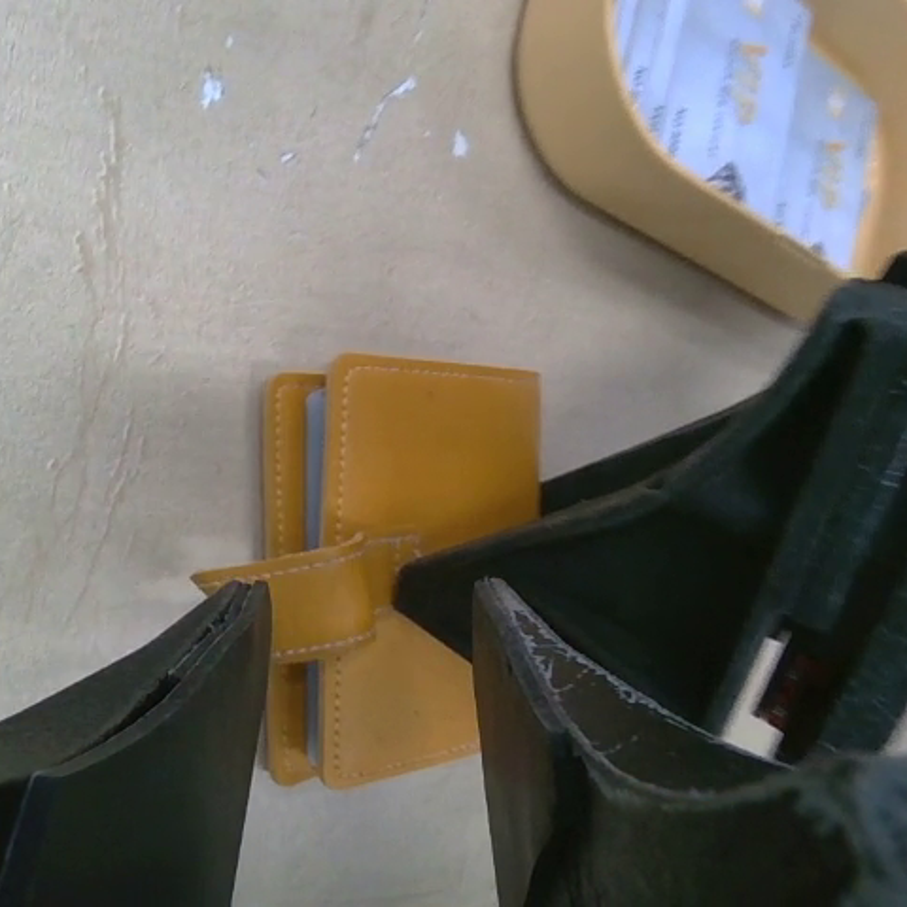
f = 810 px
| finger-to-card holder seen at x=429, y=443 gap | 6.3 cm |
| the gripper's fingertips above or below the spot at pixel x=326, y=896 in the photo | Above |
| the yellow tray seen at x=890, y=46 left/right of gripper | Right |
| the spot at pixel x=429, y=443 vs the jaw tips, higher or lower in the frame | Higher |
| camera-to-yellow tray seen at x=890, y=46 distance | 29.7 cm |
